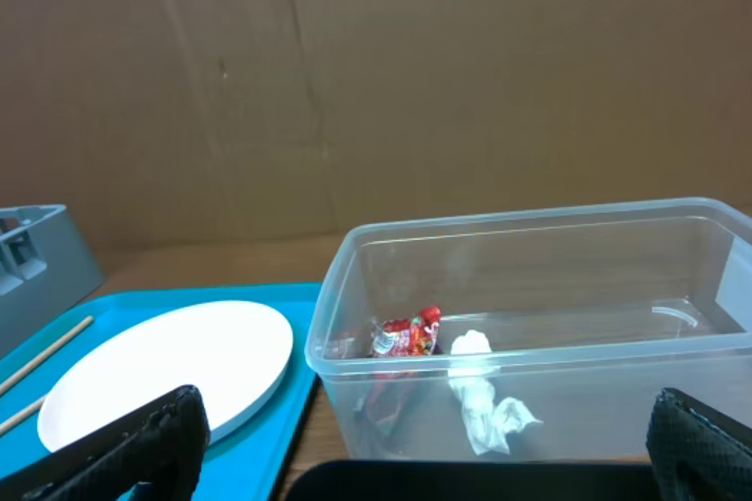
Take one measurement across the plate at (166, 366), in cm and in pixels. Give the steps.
Real size ≈ 18.1 cm
Opposite edges: (57, 381), (285, 367)
Size in the image = √((285 - 57)² + (381 - 367)²) = 228 px
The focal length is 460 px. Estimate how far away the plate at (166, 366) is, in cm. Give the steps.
Distance from the camera = focal length · real size / size in the image = 460 · 18.1 / 228 = 36.5 cm
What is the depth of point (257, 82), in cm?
56.2
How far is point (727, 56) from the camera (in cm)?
53.9
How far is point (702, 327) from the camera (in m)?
0.397
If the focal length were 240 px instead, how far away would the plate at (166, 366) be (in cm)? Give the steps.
Distance from the camera = focal length · real size / size in the image = 240 · 18.1 / 228 = 19.1 cm
